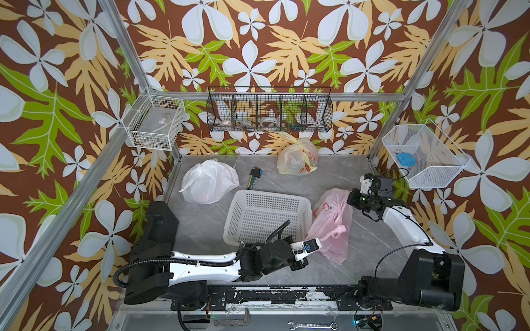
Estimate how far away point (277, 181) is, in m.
1.113
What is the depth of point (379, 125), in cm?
109.5
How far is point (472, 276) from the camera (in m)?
0.638
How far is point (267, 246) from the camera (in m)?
0.530
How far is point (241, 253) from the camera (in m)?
0.548
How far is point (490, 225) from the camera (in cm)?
59.0
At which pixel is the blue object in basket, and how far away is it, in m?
(406, 159), 0.847 m
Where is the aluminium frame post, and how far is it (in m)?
(393, 121), 1.048 m
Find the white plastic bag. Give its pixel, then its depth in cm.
(219, 179), 96.6 cm
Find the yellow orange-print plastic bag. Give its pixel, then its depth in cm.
(299, 158), 106.8 cm
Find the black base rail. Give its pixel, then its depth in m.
(343, 298), 0.741 m
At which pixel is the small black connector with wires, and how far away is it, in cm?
(255, 173), 112.4 cm
